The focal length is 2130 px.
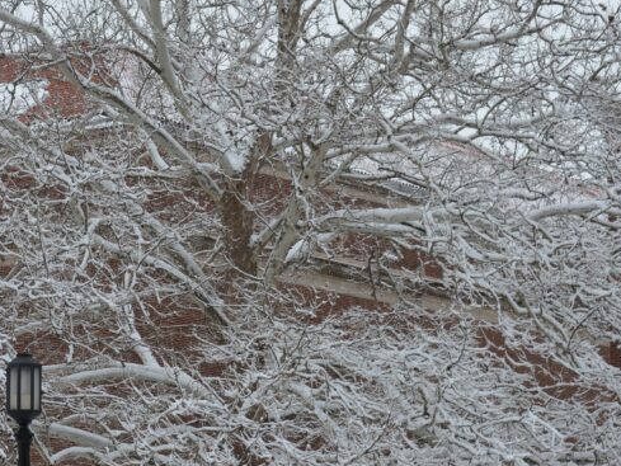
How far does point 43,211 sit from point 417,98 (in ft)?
14.0

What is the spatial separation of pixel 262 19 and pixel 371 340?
14.1 feet

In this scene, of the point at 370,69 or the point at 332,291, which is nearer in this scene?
the point at 370,69

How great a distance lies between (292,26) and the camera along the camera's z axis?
21794 mm

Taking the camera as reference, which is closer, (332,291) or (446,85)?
(446,85)

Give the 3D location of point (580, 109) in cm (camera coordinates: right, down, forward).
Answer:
(255, -116, 2012)

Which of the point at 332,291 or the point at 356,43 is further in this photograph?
the point at 332,291

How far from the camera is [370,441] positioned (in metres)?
17.9

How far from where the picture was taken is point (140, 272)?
764 inches

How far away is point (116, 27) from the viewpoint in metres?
21.8

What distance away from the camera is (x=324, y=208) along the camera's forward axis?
81.1 feet

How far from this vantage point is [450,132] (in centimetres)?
2042

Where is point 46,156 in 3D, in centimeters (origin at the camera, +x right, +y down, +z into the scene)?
(-252, -73, 2034)

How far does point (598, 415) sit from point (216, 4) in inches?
240

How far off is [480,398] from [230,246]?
142 inches

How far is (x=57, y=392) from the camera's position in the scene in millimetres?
19265

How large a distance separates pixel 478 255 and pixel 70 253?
3596 millimetres

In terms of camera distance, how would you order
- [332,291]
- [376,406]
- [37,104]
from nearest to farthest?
[376,406] < [37,104] < [332,291]

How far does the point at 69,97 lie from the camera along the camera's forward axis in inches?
1100

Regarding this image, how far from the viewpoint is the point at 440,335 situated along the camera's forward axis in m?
21.5

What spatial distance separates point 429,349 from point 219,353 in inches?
82.6

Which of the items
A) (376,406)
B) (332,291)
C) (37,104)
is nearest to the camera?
(376,406)

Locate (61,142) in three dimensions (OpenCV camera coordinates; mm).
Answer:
(-2315, -839, 19814)
